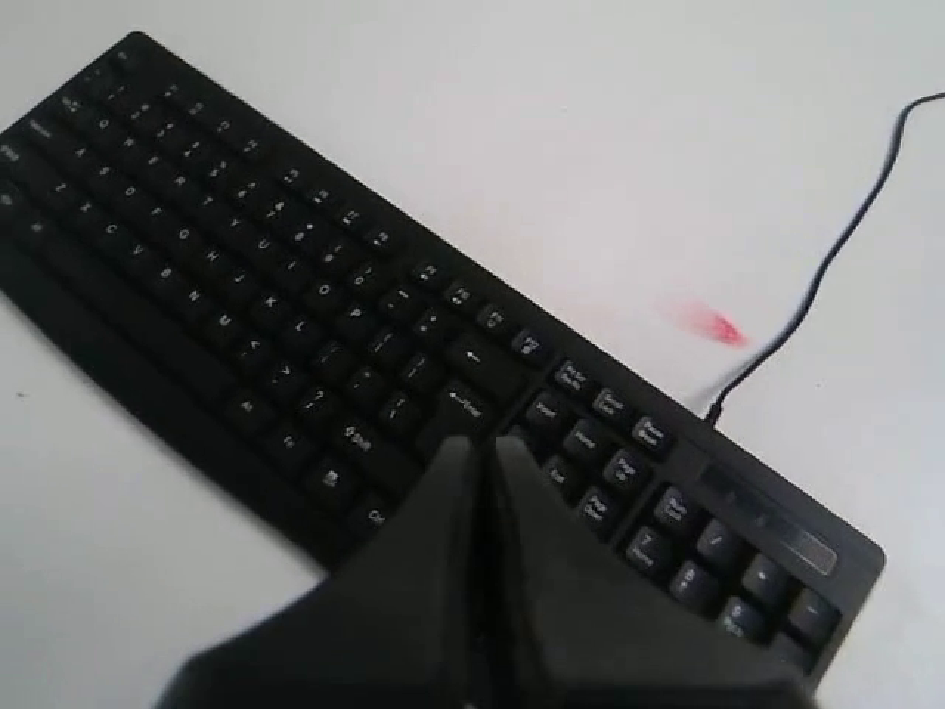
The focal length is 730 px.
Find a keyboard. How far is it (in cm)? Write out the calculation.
Location: (290, 331)
Opposite edges: (309, 553), (498, 280)
Span in the image = sqrt((498 - 309)**2 + (553 - 280)**2) = 332 px
True span ~ 13.9 cm
Distance = focal length * true span / span in the image = 730 * 13.9 / 332 = 30.6 cm
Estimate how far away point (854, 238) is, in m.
0.365
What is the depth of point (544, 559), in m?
0.078
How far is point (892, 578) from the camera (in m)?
0.295
